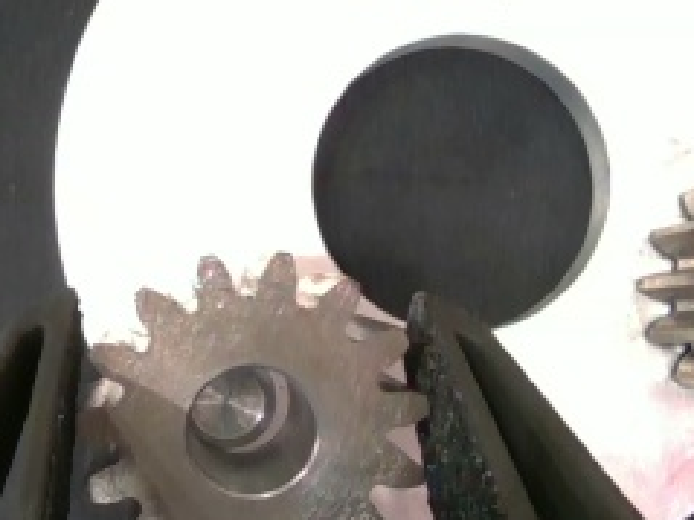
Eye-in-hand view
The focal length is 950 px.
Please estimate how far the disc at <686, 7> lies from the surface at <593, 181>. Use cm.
3.1 cm
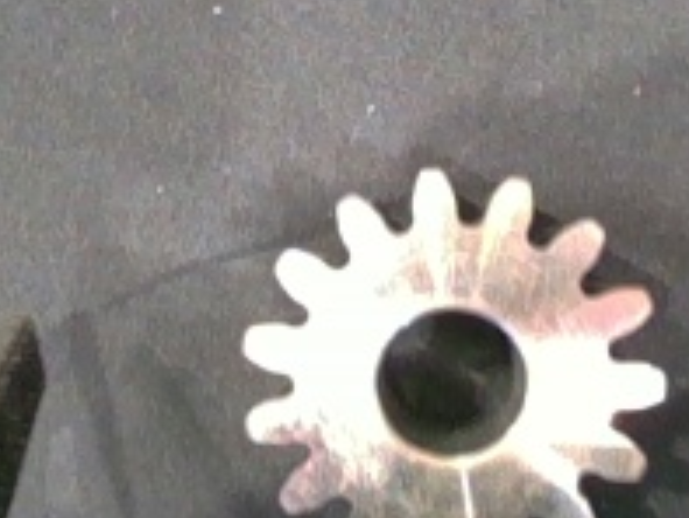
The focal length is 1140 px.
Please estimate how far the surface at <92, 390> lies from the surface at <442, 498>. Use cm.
4.9 cm
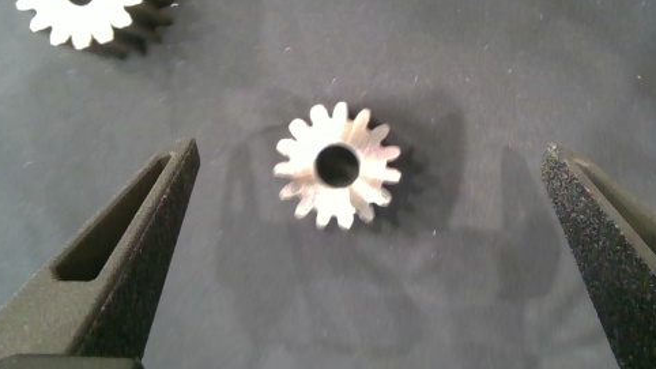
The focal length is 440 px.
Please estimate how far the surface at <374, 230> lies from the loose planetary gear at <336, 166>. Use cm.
3.2 cm
